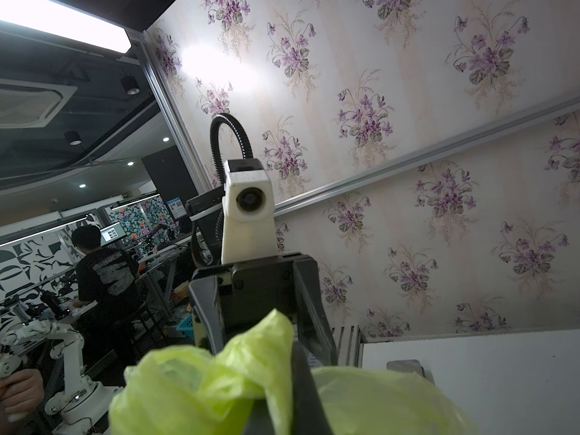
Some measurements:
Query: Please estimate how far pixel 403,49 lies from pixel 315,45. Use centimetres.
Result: 18.0 cm
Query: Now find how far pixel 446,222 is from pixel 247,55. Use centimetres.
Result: 59.6 cm
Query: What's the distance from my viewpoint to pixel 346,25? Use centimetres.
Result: 51.0 cm
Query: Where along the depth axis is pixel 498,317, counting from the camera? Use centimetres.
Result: 58.3 cm
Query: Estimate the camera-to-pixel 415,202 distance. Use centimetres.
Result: 56.9 cm
